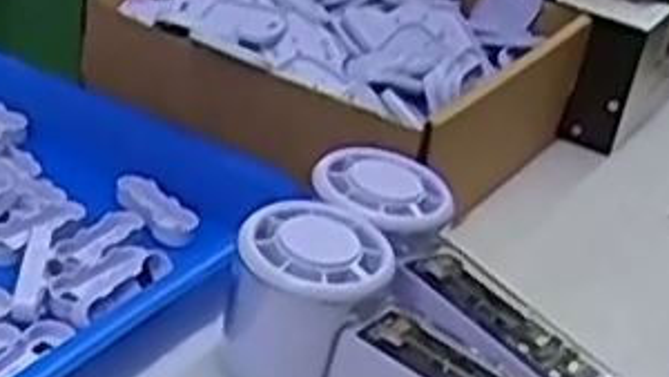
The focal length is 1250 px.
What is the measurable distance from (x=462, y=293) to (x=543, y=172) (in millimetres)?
239

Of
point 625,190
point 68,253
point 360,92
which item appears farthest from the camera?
point 625,190

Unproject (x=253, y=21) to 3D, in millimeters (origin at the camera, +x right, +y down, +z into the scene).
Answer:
(-39, -80, 600)

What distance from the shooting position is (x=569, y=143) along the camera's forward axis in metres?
0.700

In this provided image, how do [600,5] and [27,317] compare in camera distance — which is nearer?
[27,317]

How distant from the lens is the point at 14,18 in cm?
117.7

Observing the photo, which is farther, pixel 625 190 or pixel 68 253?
pixel 625 190

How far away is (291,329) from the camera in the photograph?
1.509 ft

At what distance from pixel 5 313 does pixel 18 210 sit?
73 mm

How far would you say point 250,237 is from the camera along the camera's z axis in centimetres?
45.5

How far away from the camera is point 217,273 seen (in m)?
0.465

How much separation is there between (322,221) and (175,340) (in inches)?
2.77

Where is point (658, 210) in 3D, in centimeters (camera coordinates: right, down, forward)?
(16.6, 1.2, 65.1)

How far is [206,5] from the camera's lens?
605 mm

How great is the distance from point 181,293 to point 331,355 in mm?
59

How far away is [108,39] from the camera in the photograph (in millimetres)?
608

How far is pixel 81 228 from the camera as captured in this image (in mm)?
526

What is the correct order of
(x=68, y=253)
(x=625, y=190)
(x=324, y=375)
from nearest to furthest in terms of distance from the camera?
(x=324, y=375) → (x=68, y=253) → (x=625, y=190)

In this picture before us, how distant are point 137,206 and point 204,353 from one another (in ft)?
0.366

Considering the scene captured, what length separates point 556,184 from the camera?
2.284 ft

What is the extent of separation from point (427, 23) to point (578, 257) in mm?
147

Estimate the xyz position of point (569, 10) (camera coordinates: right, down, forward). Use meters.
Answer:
(0.126, -0.096, 0.684)
